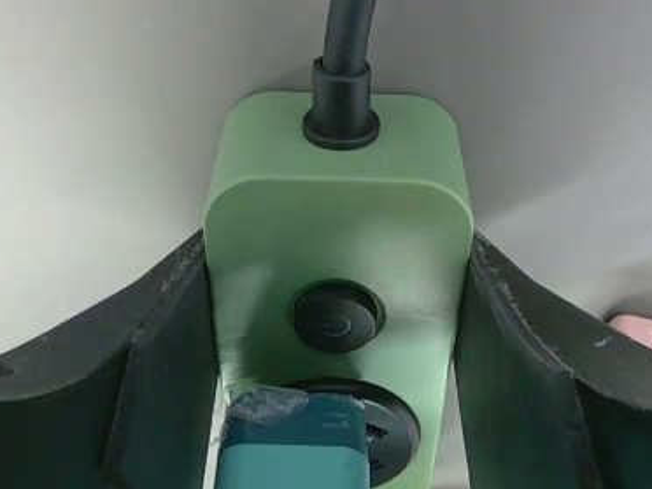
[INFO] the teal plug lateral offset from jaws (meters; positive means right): -0.006
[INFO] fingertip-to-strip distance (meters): 0.042
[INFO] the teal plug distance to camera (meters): 0.113
